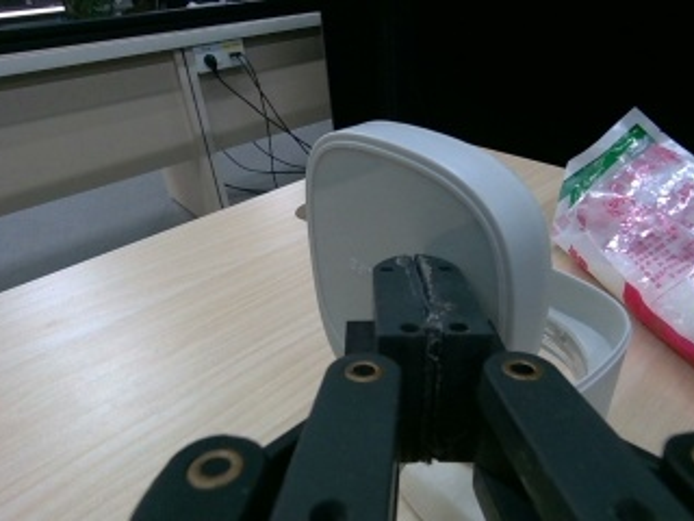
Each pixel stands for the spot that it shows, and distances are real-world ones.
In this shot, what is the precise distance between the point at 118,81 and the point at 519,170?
1376 mm

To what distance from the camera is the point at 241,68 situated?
1.624 m

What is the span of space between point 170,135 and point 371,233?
1652 mm

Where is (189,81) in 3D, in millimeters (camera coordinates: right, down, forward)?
(-507, -582, 1556)

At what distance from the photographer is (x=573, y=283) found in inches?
6.95

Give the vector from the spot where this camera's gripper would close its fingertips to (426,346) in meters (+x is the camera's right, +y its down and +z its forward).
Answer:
(-0.003, 0.007, -0.032)

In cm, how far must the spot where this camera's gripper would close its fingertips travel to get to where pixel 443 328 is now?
3.2

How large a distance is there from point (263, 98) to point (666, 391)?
5.449 feet

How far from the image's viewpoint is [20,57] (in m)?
1.306

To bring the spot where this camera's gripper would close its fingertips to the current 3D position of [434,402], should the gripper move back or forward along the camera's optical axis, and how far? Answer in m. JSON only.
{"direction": "back", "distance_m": 0.030}

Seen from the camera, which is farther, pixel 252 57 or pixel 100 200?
pixel 100 200

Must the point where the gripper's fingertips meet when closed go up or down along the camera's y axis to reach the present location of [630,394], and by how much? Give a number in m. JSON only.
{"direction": "down", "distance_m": 0.067}

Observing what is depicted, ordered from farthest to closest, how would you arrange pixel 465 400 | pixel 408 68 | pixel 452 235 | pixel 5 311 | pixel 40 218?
pixel 40 218
pixel 408 68
pixel 5 311
pixel 452 235
pixel 465 400

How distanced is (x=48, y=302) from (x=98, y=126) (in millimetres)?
1315

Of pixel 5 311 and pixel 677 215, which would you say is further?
pixel 5 311

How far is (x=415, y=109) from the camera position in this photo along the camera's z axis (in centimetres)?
133.9

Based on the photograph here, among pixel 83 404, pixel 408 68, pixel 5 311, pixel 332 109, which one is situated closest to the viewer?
pixel 83 404

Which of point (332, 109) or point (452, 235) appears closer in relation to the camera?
point (452, 235)

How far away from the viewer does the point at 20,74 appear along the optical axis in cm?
135.7

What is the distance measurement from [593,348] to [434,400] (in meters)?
0.115

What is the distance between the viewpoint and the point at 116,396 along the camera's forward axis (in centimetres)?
30.0

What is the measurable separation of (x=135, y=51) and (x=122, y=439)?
145.5 cm

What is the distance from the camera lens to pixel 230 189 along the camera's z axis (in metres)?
1.972

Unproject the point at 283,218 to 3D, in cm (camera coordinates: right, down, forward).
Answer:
(-6.5, -4.3, 48.8)

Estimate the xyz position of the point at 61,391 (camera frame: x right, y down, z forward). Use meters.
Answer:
(-0.180, 0.083, 0.307)

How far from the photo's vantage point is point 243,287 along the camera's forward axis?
0.387 meters

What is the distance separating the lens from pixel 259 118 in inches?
68.71
